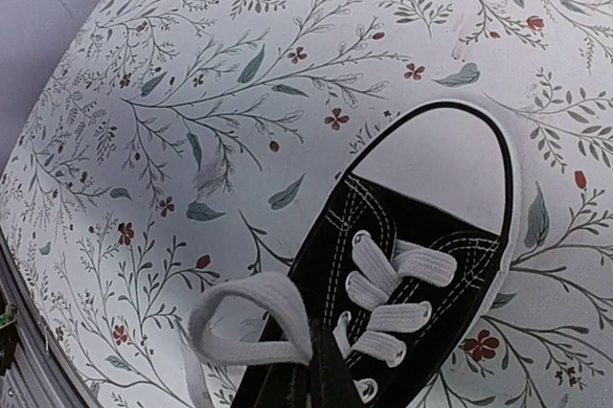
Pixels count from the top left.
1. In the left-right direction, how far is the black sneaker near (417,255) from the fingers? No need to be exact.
4 centimeters right
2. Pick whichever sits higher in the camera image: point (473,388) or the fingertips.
the fingertips
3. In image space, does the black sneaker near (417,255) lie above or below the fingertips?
above
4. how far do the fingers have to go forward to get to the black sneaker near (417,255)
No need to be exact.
approximately 3 centimeters
